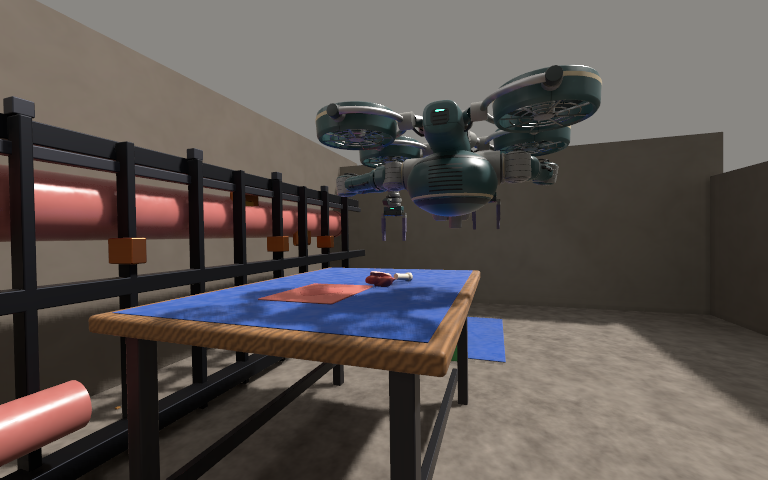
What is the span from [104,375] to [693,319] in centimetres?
541.4

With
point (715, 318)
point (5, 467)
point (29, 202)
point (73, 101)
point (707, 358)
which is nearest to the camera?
point (29, 202)

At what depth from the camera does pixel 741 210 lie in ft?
10.692

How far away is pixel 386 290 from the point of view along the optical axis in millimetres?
1236

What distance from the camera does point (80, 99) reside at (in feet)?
6.482

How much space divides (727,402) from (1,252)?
399.4 centimetres

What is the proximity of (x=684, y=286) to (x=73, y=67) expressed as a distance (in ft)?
19.514

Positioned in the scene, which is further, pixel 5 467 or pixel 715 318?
pixel 715 318

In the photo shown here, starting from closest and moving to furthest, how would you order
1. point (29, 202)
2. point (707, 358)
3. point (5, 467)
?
point (29, 202) < point (5, 467) < point (707, 358)

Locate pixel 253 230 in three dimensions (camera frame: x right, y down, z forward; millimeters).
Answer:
(-970, -71, 2406)

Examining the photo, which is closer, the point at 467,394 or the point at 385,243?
the point at 467,394

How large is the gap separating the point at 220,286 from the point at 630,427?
10.120 ft

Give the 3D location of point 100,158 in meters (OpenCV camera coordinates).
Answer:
(-1.238, -0.356, 1.414)

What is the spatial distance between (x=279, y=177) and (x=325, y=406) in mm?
1658

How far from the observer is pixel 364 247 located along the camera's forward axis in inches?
202.63

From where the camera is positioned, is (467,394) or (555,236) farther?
(555,236)

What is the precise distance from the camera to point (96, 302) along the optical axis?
2044 millimetres

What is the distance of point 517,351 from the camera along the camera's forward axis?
2.675 meters

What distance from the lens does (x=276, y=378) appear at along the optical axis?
7.317ft

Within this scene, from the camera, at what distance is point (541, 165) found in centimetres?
105.3

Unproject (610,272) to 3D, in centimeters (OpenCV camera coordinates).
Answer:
(284.5, 40.8, 406.6)

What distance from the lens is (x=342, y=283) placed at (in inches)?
56.55

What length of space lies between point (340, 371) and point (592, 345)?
7.191 ft
